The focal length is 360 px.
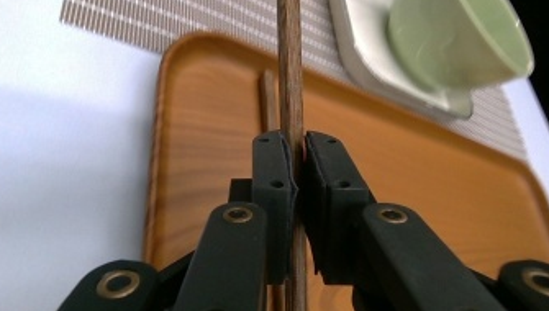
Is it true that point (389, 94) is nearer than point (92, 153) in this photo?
No

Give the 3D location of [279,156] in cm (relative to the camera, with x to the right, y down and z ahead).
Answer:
(0.1, 0.0, 9.2)

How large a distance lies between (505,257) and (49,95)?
1.010ft

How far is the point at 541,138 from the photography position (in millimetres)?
463

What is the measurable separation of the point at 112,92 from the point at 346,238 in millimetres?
108

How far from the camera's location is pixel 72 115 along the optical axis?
12.7cm

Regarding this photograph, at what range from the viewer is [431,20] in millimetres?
244

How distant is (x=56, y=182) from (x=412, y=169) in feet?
0.670

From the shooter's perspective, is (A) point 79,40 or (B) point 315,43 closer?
(A) point 79,40

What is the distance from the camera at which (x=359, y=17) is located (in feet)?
0.922

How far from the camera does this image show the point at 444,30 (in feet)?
0.786

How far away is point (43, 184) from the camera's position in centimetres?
11.3

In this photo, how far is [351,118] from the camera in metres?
0.220

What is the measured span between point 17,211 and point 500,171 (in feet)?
1.187

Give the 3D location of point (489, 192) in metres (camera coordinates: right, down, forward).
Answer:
(0.178, 0.031, 0.295)

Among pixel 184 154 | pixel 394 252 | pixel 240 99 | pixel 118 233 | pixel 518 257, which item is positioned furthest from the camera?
pixel 518 257

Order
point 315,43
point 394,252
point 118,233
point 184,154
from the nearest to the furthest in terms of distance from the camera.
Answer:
1. point 394,252
2. point 118,233
3. point 184,154
4. point 315,43

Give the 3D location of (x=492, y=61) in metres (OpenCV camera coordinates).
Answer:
(0.143, -0.062, 0.235)

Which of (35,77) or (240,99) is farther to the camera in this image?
(240,99)

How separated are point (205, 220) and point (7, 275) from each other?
6.3 cm

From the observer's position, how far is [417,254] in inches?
2.35

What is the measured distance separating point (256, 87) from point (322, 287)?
3.97 inches

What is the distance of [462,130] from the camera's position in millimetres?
319
